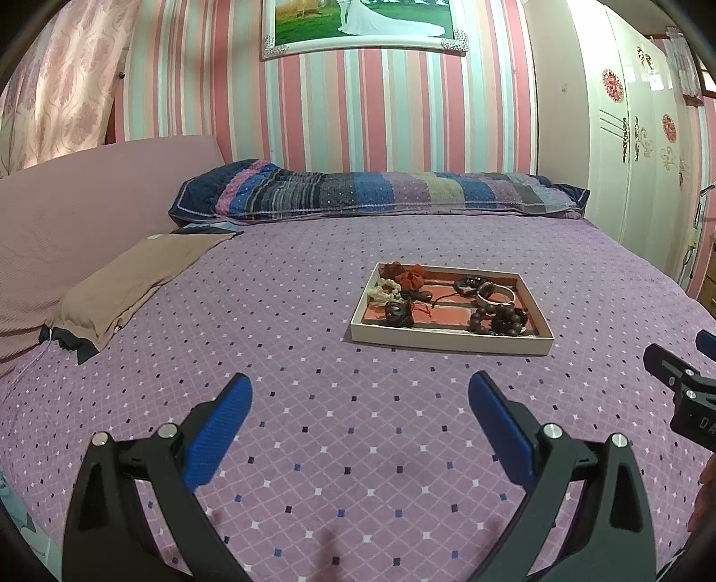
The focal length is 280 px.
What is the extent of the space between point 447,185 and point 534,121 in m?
1.150

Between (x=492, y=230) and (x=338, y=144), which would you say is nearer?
(x=492, y=230)

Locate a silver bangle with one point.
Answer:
(495, 293)

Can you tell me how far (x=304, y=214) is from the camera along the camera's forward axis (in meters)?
1.159

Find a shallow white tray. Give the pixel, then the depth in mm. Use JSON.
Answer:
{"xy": [450, 343], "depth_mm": 395}

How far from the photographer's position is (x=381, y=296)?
0.505m

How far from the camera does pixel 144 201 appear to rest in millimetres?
941

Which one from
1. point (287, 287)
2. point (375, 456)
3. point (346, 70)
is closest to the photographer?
point (375, 456)

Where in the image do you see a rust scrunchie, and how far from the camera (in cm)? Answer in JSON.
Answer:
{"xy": [405, 274], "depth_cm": 55.6}

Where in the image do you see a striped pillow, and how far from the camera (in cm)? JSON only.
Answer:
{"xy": [381, 195], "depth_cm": 114.8}

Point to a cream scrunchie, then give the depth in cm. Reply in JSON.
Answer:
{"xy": [386, 290], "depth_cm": 55.3}

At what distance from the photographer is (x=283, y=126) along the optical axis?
1.541 m

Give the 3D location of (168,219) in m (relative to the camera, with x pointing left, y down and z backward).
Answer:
(0.937, -0.366, -1.095)

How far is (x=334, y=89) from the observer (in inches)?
55.82

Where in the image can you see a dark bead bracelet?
(497, 320)

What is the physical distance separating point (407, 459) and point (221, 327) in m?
0.399

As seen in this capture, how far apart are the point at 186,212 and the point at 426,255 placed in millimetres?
1166

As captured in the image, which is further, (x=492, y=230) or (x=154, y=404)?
(x=492, y=230)

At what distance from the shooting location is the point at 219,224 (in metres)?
1.127

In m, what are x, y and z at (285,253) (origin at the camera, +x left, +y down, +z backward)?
(0.215, -0.120, -0.795)

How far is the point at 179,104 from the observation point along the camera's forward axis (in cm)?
115.0

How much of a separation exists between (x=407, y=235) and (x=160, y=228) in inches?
44.27

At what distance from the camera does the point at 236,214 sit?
46.19 inches
